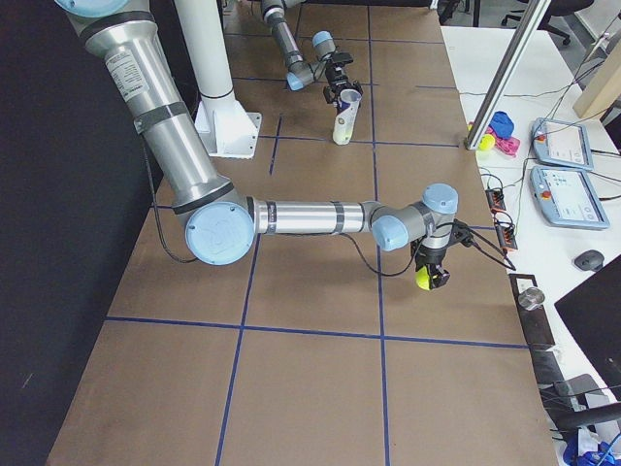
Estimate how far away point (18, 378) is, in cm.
85.0
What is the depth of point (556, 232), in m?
1.34
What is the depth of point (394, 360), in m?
0.97
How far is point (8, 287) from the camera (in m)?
0.78
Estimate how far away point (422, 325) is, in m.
1.03
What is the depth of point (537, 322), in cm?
107.0
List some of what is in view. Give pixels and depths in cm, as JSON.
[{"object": "black monitor", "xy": [591, 312], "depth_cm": 88.5}, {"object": "black orange connector strip", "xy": [506, 233], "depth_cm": 128.7}, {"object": "blue cloth", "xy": [502, 124], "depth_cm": 167.1}, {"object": "pink cloth", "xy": [510, 146], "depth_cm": 158.1}, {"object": "small metal cup", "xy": [531, 298], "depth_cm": 108.7}, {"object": "aluminium frame post", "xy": [528, 24], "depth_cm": 103.6}]
